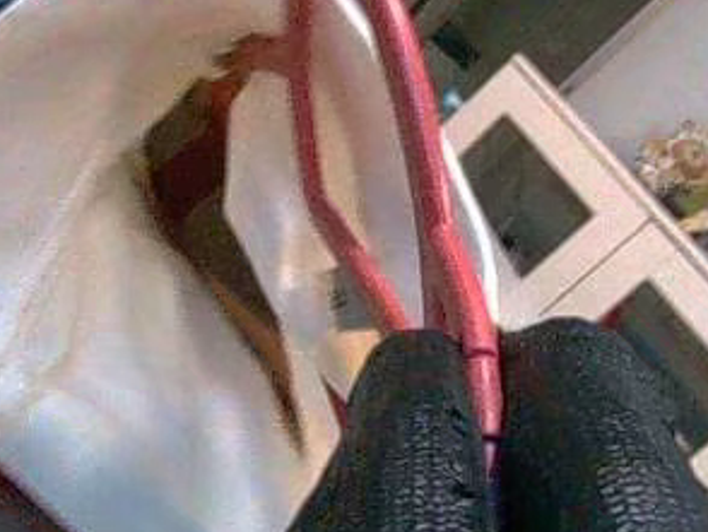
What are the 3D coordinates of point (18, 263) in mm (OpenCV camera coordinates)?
(-83, -1, 246)

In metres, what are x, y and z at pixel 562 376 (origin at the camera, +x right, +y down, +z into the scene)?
(0.017, 0.009, 0.076)

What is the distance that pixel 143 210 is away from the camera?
0.922ft

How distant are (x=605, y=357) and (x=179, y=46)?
15.5 centimetres

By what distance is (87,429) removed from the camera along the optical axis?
257 millimetres

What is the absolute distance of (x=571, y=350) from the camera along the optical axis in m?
0.080

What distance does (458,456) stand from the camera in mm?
69

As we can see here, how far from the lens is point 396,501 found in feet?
0.209

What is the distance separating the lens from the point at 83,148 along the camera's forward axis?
23.5cm

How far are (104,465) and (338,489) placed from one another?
0.202 meters

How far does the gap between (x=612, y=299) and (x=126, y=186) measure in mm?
1276

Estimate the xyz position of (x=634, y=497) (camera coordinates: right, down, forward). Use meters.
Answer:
(0.019, 0.015, 0.063)

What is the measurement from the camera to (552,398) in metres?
0.074

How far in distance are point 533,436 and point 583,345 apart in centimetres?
1.2

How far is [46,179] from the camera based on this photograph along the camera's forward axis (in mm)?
238

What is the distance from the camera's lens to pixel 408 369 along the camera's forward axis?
78 mm

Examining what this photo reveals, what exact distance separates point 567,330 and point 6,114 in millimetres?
168
